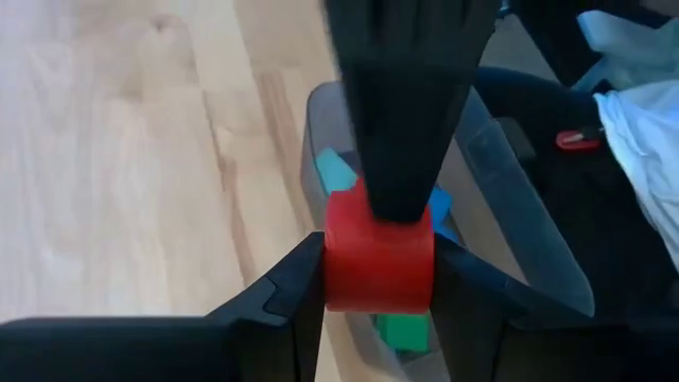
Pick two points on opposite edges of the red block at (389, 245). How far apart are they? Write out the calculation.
True span: about 2.9 cm
Edge pixels: (325, 244), (434, 247)
Span in pixels = sqrt((434 - 325)^2 + (247 - 244)^2) = 109 px
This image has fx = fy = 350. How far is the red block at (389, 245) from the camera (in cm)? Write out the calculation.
Depth = focal length * true span / span in pixels = 350 * 2.9 / 109 = 9.3 cm
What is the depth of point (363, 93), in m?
0.07
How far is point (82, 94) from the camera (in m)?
0.27
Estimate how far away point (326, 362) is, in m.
0.23
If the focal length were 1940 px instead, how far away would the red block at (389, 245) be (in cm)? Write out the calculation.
Depth = focal length * true span / span in pixels = 1940 * 2.9 / 109 = 51.6 cm
